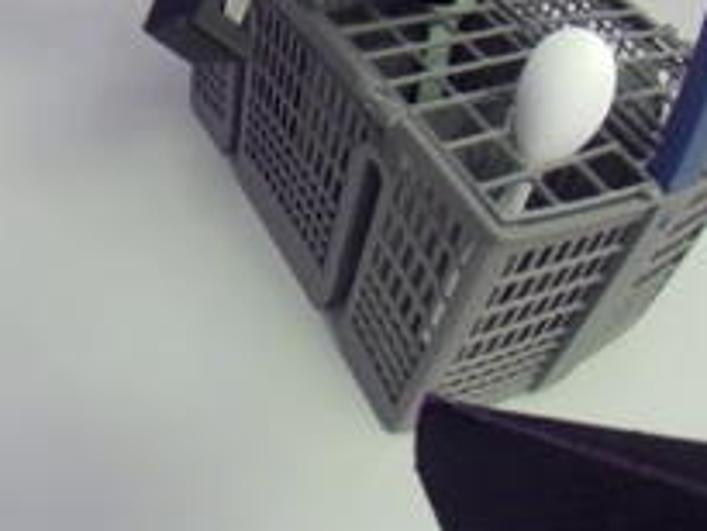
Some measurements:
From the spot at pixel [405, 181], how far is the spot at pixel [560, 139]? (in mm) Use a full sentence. The real-world distance between the spot at pixel [405, 181] and the spot at pixel [560, 139] is approximately 49 millimeters.
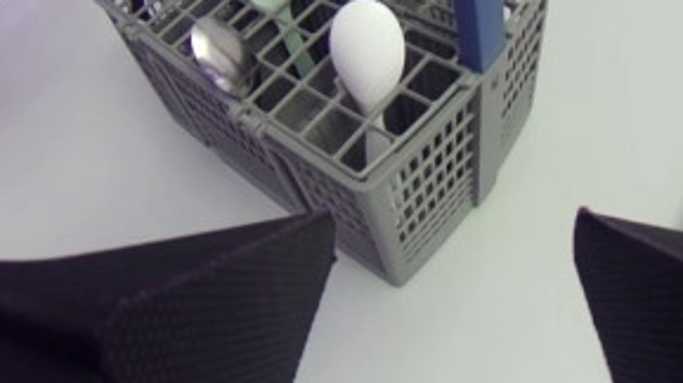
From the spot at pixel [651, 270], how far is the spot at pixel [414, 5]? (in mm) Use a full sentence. The real-world distance between the spot at pixel [651, 270] and the spot at pixel [414, 5] is approximately 174 millimeters.
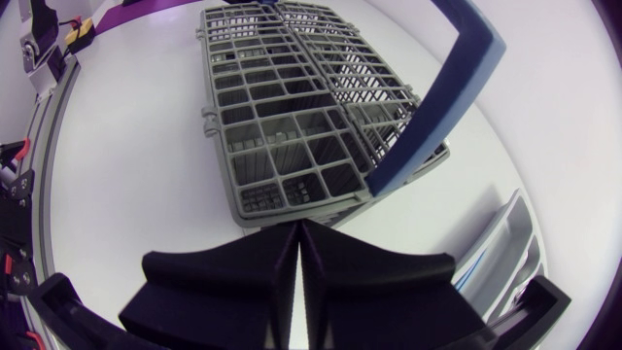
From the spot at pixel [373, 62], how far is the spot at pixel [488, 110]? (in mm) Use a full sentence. The real-world distance between the spot at pixel [373, 62] and the spot at pixel [488, 110] is approximately 495 millimeters.
